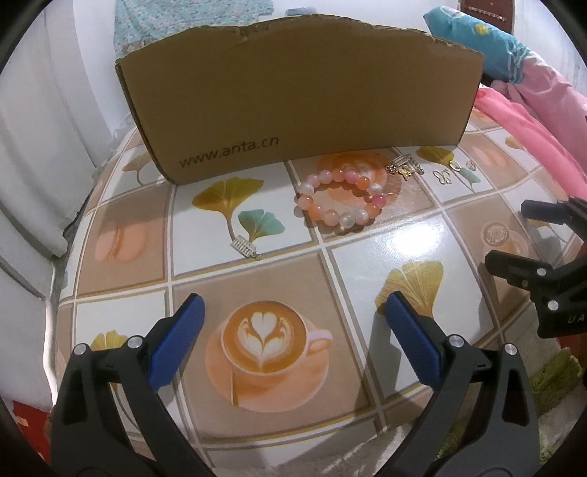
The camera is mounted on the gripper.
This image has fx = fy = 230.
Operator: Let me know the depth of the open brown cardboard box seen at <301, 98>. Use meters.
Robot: 0.130 metres
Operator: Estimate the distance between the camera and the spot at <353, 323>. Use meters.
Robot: 0.104 metres
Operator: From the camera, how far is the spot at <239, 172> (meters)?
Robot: 0.167 metres
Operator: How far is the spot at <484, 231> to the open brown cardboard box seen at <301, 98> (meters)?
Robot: 0.164 metres
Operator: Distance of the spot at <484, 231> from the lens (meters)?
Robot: 0.126 metres
